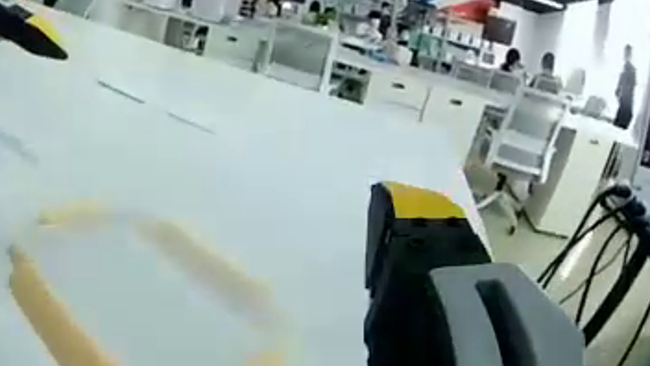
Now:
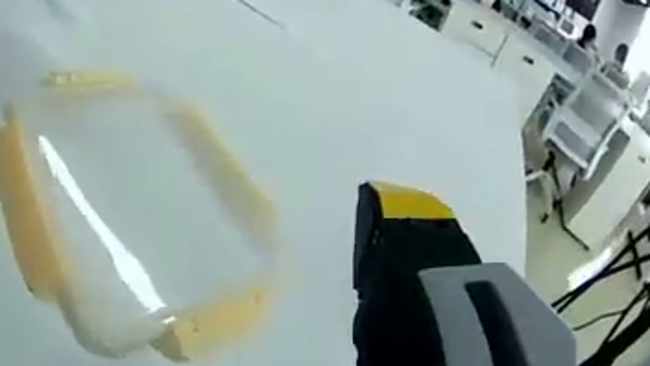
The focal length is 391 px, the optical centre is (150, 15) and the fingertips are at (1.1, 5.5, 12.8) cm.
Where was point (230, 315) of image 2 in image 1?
out of view
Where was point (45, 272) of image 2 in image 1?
out of view
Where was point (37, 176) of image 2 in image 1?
[61, 300]
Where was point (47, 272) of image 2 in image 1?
out of view
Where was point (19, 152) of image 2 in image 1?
[37, 285]
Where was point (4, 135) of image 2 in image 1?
[18, 275]
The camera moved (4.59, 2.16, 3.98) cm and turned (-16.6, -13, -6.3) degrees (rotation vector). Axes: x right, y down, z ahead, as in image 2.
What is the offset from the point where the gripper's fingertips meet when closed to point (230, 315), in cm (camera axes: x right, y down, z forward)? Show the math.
In image 1: out of view, so can't triangulate
Estimated depth ~ 16.5 cm
Right of the camera ~ 4.4 cm
Down from the camera ~ 16.5 cm
From the fingertips = (right, down, depth) - fingertips = (4.4, 16.5, 16.5) - (1.1, 5.5, 12.8) = (3.3, 11.0, 3.7) cm
Between the fingers? no
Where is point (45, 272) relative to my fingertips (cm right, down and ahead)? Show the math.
In image 1: out of view, so can't triangulate
Estimated depth ~ 16.2 cm
Right of the camera ~ -5.4 cm
Down from the camera ~ 13.1 cm
From the fingertips = (right, down, depth) - fingertips = (-5.4, 13.1, 16.2) - (1.1, 5.5, 12.8) = (-6.5, 7.6, 3.4) cm
Between the fingers? no
